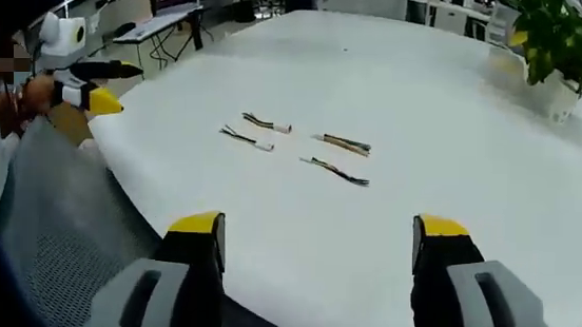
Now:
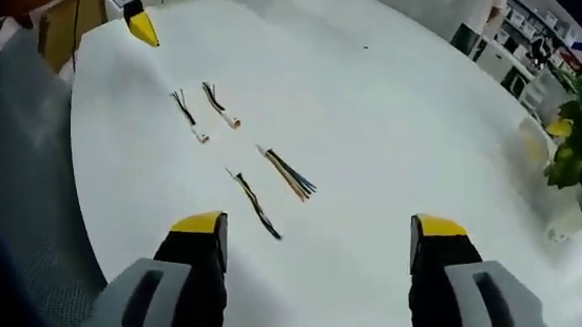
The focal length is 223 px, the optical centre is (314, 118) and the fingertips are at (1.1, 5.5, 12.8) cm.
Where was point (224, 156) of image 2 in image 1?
[293, 152]
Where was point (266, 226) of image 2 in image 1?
[351, 181]
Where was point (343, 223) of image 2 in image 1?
[402, 158]
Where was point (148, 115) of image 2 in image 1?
[210, 151]
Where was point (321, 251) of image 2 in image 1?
[399, 181]
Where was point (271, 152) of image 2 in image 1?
[327, 135]
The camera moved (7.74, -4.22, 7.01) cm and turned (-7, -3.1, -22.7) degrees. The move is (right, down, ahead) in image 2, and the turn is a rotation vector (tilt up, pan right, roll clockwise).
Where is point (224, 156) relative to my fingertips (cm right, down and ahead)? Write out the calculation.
Same point in image 1: (293, 152)
Lens distortion: too large to triangulate
Depth by eye ≈ 22.4 cm
Right of the camera ≈ -9.8 cm
Down from the camera ≈ 4.1 cm
Offset = (right, down, depth) - fingertips = (-9.8, 4.1, 22.4) - (1.1, 5.5, 12.8) = (-10.9, -1.4, 9.6) cm
Between the fingers? no
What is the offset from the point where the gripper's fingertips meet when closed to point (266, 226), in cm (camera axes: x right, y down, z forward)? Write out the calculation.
Same point in image 1: (351, 181)
Lens distortion: too large to triangulate
Depth by eye ≈ 18.5 cm
Right of the camera ≈ -4.5 cm
Down from the camera ≈ 9.9 cm
Offset = (right, down, depth) - fingertips = (-4.5, 9.9, 18.5) - (1.1, 5.5, 12.8) = (-5.6, 4.4, 5.7) cm
Between the fingers? no
